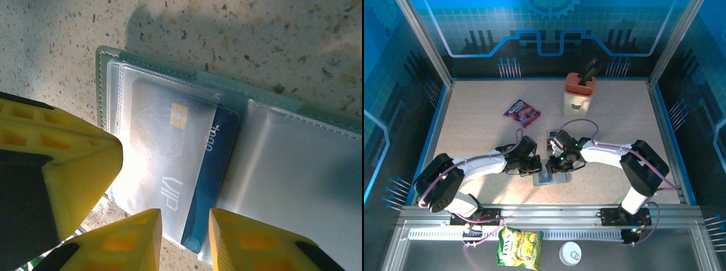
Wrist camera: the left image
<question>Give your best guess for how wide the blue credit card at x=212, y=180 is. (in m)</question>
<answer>0.011 meters</answer>
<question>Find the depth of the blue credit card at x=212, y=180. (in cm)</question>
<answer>10.3 centimeters</answer>
